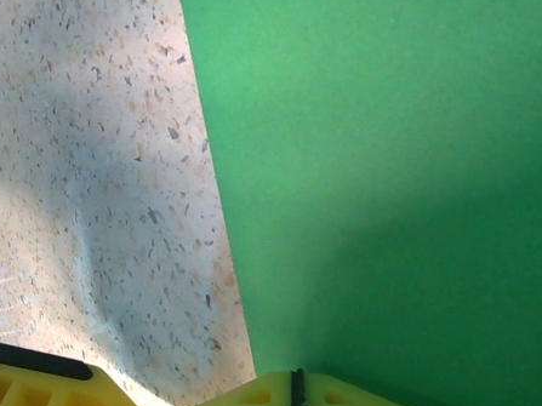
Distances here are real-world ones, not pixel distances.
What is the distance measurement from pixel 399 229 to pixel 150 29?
3.15 inches

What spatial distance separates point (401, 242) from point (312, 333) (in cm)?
2.9

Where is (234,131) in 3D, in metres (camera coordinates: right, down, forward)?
(-0.007, -0.014, 0.097)

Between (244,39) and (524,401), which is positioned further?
(244,39)

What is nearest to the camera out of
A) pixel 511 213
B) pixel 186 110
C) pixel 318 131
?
pixel 511 213

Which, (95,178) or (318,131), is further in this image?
(95,178)

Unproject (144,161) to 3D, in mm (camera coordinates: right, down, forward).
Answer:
(-34, -11, 130)

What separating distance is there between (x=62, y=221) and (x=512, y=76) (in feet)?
0.550

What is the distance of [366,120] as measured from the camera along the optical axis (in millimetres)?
73

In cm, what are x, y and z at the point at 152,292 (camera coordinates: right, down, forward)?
(-3.5, 2.7, 14.1)

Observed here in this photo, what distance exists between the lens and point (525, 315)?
6.0 centimetres

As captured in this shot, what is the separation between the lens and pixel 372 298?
0.256ft

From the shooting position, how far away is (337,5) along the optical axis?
0.073 metres

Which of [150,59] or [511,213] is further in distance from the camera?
[150,59]

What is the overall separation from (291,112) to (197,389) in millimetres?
88

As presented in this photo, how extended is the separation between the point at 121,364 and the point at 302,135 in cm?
12.4

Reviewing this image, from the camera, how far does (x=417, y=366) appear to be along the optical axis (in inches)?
2.92

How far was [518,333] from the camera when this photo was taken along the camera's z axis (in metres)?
0.061

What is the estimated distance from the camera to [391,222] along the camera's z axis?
7.3cm

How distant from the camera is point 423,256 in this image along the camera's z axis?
0.228ft

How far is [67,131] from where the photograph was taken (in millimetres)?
164

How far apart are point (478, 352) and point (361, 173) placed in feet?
0.104

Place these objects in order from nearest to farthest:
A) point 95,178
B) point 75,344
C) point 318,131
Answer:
1. point 318,131
2. point 95,178
3. point 75,344
